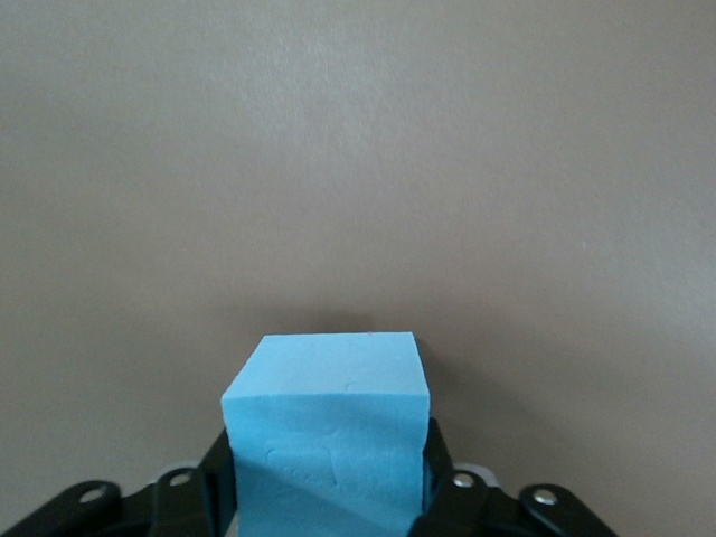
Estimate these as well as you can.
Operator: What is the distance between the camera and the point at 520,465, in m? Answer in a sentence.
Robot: In this image, the depth of the point at 520,465 is roughly 0.209 m.
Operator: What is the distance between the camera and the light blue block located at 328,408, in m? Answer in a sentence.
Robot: In this image, the depth of the light blue block located at 328,408 is roughly 0.131 m.
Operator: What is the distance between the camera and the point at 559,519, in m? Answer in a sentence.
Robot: In this image, the depth of the point at 559,519 is roughly 0.096 m.
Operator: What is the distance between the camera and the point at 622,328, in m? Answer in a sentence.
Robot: In this image, the depth of the point at 622,328 is roughly 0.197 m.
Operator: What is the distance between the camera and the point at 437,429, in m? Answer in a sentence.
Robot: In this image, the depth of the point at 437,429 is roughly 0.148 m.
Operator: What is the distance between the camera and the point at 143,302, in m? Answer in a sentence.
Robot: In this image, the depth of the point at 143,302 is roughly 0.207 m.
